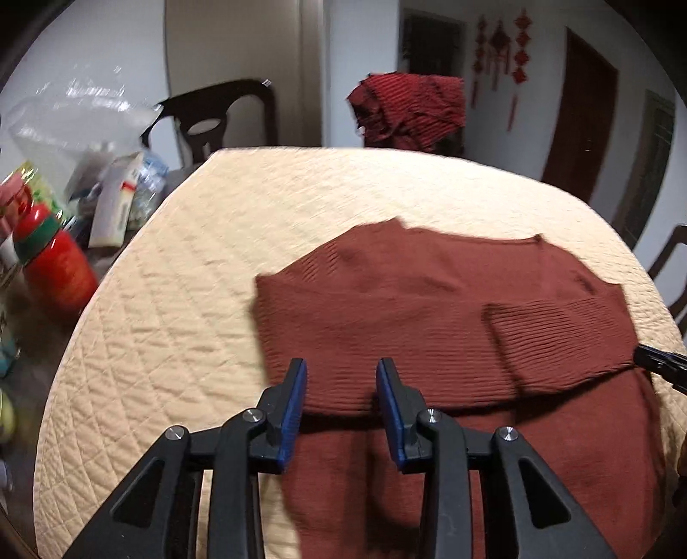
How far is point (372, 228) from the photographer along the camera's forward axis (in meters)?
0.22

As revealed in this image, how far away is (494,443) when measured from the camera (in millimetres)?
62

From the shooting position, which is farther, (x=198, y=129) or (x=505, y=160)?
(x=505, y=160)

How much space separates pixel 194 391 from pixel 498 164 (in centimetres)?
315.4

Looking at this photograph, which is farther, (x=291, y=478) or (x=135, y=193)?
(x=135, y=193)

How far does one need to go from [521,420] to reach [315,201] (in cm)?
27.3

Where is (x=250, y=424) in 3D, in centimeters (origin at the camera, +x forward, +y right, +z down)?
(7.1, -2.7, 3.9)

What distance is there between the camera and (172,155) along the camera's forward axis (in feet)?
2.02

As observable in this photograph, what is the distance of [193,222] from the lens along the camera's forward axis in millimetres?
256

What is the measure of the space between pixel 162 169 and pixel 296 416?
0.52 m

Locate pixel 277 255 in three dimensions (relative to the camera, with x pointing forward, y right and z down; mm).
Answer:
(210, -50, -33)

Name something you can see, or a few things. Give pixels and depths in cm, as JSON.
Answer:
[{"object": "cover", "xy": [180, 275], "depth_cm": 19.5}, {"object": "sweater", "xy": [386, 310], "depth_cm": 15.0}]

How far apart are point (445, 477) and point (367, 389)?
2.70 inches

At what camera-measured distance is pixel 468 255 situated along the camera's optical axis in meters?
0.20

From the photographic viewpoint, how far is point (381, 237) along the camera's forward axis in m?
0.21

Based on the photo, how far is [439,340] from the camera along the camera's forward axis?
0.449ft

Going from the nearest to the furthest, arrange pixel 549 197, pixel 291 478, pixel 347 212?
pixel 291 478
pixel 347 212
pixel 549 197

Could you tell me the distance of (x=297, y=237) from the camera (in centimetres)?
22.9
